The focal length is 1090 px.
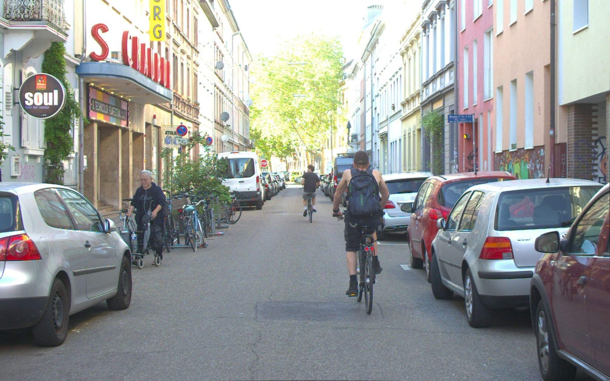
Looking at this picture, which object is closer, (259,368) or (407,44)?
(259,368)

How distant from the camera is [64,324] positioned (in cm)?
974

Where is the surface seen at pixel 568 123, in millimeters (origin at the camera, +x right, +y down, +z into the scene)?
(5602, -1332, 22966)

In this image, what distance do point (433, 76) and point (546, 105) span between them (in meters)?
25.8

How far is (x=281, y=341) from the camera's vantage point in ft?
32.6

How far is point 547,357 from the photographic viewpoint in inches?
323

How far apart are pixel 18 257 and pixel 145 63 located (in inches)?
952

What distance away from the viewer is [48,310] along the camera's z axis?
9.32m

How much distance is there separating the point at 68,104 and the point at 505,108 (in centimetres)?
1287

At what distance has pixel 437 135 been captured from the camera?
1744 inches

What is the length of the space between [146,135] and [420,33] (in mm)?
20225

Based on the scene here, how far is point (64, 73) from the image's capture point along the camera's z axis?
86.3ft

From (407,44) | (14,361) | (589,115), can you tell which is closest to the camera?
(14,361)

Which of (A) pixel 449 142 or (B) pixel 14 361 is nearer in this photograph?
(B) pixel 14 361

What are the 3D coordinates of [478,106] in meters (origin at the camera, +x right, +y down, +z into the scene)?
(6.04, -2.76, 37.56)

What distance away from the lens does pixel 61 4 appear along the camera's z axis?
76.9 feet

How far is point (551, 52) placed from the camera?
972 inches

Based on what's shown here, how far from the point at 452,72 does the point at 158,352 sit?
3483 centimetres

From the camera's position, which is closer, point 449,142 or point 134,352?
point 134,352

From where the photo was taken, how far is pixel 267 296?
13532 mm

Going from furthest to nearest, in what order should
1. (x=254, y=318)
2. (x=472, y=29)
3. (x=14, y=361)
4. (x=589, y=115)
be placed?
(x=472, y=29)
(x=589, y=115)
(x=254, y=318)
(x=14, y=361)

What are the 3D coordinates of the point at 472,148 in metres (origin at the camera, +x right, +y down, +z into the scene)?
(6.04, -1.34, 38.77)

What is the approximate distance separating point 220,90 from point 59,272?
6462 cm
